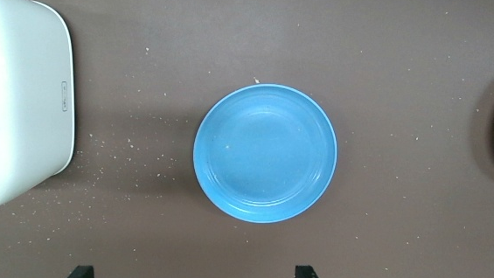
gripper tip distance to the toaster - 10 inches.
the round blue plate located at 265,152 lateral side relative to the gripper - Right.
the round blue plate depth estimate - 19 inches.
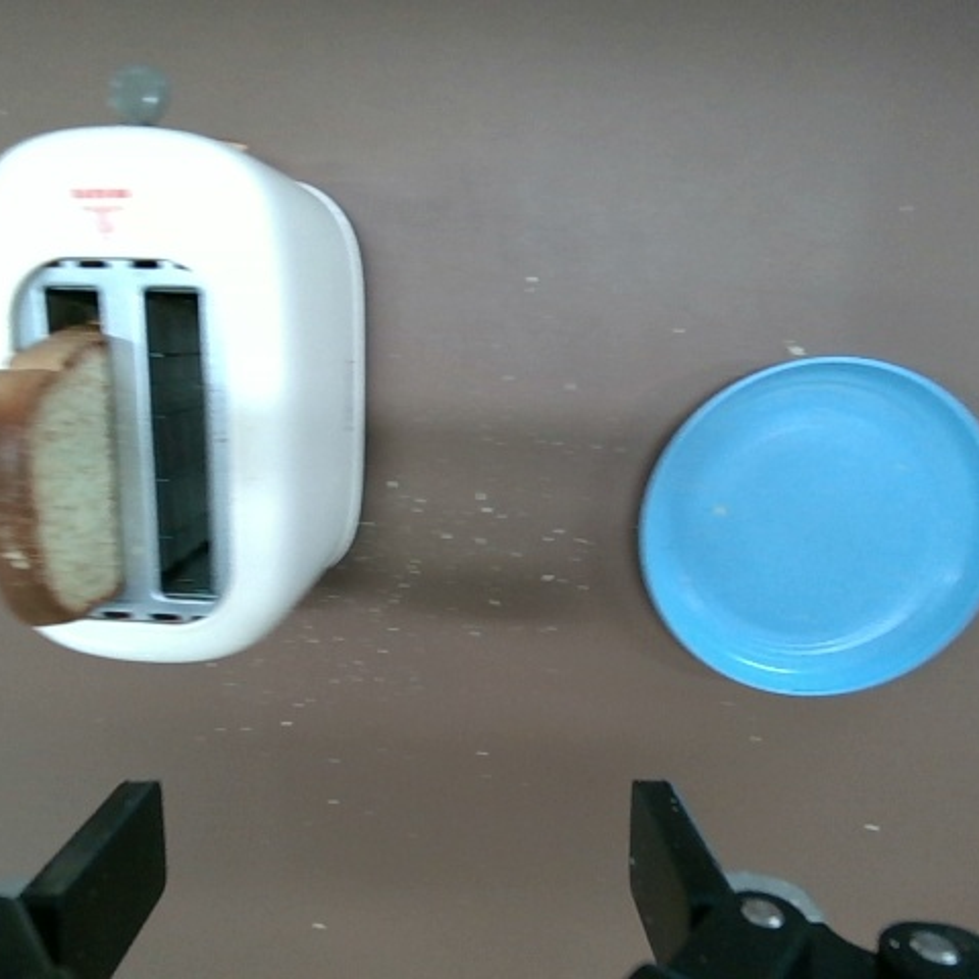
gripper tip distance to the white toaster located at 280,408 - 8 inches.
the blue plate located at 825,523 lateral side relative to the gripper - Right.
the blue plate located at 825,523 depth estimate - 18 inches.
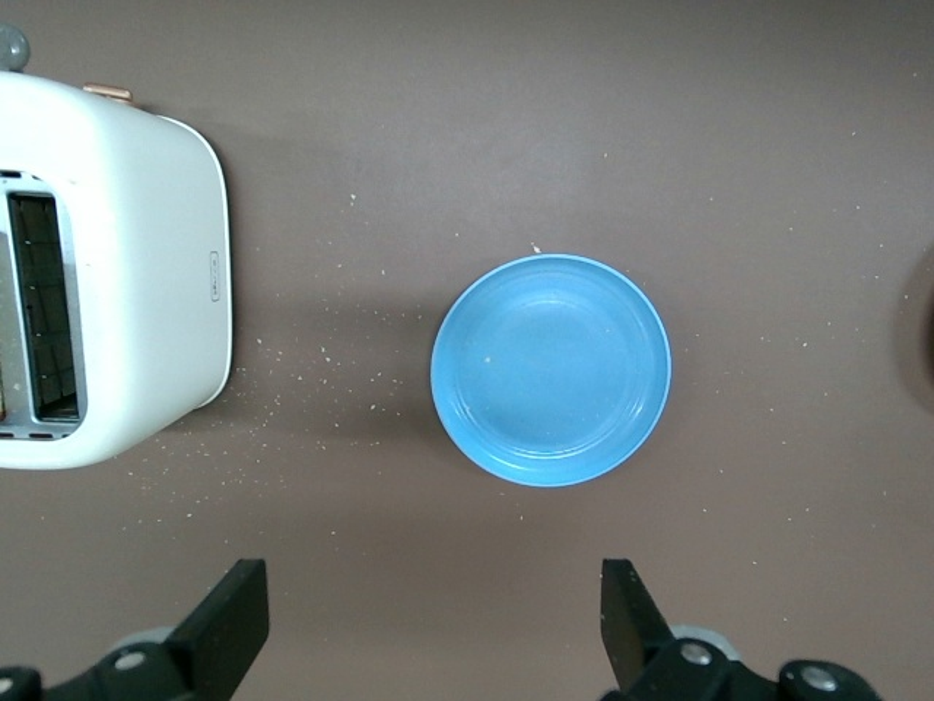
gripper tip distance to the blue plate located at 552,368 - 13 inches.
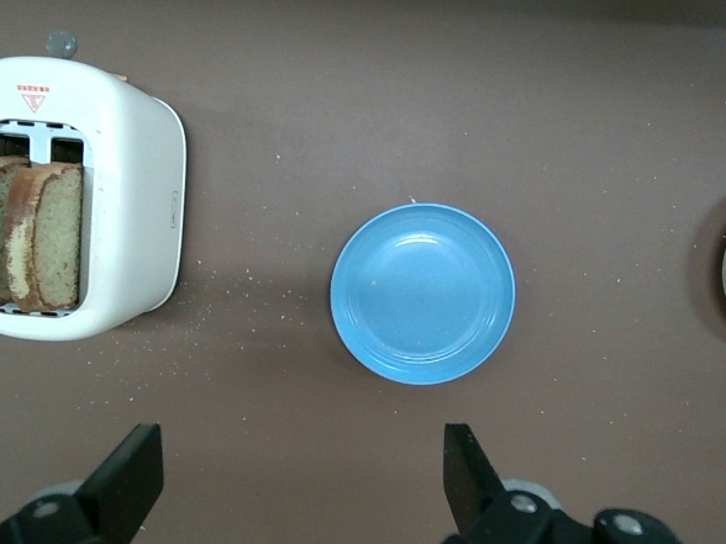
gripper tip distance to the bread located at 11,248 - 10 inches.
